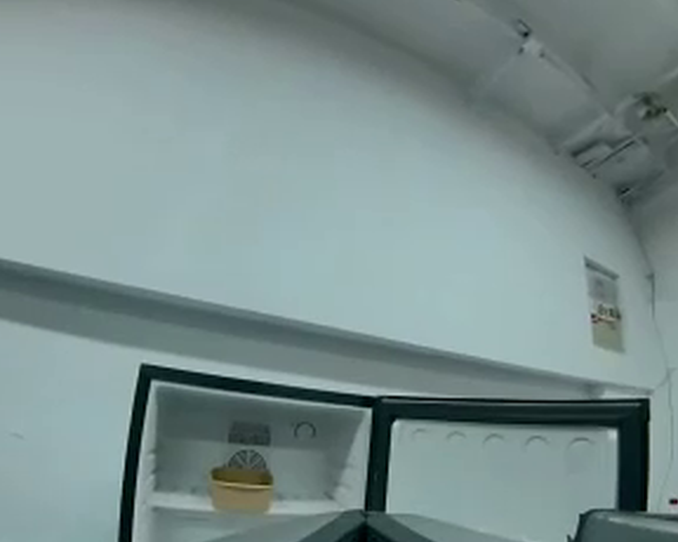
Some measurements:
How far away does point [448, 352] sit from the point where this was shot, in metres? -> 1.249 m
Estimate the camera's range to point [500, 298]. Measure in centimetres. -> 143.5 cm
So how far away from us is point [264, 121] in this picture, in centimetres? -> 131.1 cm
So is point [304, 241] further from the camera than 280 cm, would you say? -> No
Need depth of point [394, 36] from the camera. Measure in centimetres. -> 175.3 cm
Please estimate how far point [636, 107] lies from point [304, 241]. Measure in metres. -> 2.168 m
